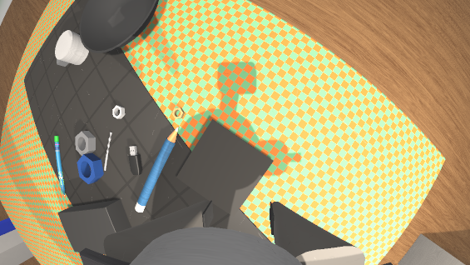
**Question:** Is the nut near (116,112) located at the right of the gripper, in this picture? True or false?
**Answer:** false

**Question:** How far does the arm still need to advance before the fingertips are even with the drill bit near (107,152) (inches)? Digits only.
**Answer:** 4.2

**Question:** Should the hand be moved left or right to match up with the plug?
**Answer:** left

